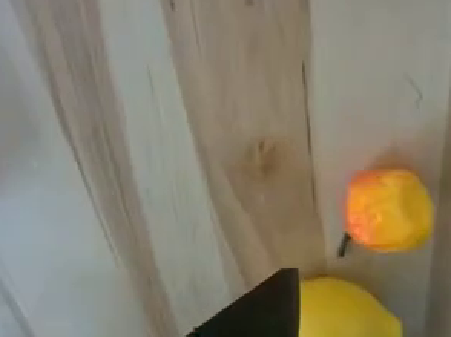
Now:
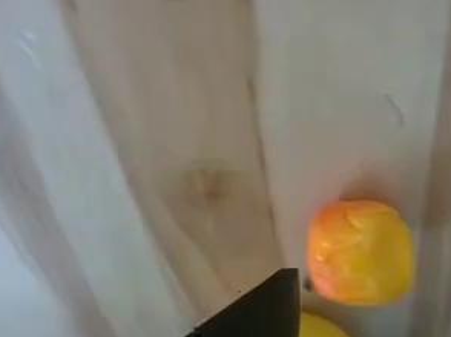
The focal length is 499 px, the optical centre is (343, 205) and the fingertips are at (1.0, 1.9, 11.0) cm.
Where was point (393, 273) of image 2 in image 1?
[417, 222]
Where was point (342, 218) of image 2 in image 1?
[375, 180]
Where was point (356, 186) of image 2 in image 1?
[385, 157]
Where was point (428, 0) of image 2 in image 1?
[442, 2]
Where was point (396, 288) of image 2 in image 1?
[419, 239]
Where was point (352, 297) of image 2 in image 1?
[383, 244]
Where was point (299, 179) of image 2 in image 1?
[339, 152]
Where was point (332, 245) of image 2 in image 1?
[366, 203]
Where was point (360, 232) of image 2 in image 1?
[390, 188]
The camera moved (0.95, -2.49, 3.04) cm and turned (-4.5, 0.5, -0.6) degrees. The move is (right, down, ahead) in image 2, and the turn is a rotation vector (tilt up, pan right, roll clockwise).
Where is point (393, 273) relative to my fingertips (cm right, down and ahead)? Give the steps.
Same point in image 1: (417, 222)
Lens distortion: small
With the camera's turn undone = (417, 222) rotated by (4.5, -0.5, 0.6) degrees = (413, 184)
Disparity in y = 184 − 273 = -89 px
Pixels from centre = 184 − 205 = -21 px
Depth = (focal length × move down − pixels from centre × move ahead) / disparity = (499 × (-2.49) − (-21) × 3.04) / (-89) = (-1242.51 − (-63.84)) / (-89) = -1178.67 / (-89) = 13.2 cm
Right of the camera = (x − centre x) × depth / focal length = (393 − 343) × 13.2 / 499 = 1.3 cm
Down from the camera = (y − centre y) × depth / focal length = (273 − 205) × 13.2 / 499 = 1.8 cm
Offset = (right, down, depth) − fingertips = (1.3, 1.8, 13.2) − (1.0, 1.9, 11.0) = (0.3, -0.1, 2.2) cm
Between the fingers? no
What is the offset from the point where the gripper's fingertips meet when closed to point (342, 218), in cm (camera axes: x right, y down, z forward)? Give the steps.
Same point in image 1: (375, 180)
Lens distortion: small
With the camera's turn undone = (375, 180) rotated by (4.5, -0.5, 0.6) degrees = (371, 141)
Disparity in y = 141 − 218 = -77 px
Pixels from centre = 141 − 205 = -64 px
Depth = (focal length × move down − pixels from centre × move ahead) / disparity = (499 × (-2.49) − (-64) × 3.04) / (-77) = (-1242.51 − (-194.56)) / (-77) = -1047.95 / (-77) = 13.6 cm
Right of the camera = (x − centre x) × depth / focal length = (342 − 343) × 13.6 / 499 = 0.0 cm
Down from the camera = (y − centre y) × depth / focal length = (218 − 205) × 13.6 / 499 = 0.4 cm
Offset = (right, down, depth) − fingertips = (0.0, 0.4, 13.6) − (1.0, 1.9, 11.0) = (-1.0, -1.5, 2.6) cm
Between the fingers? no
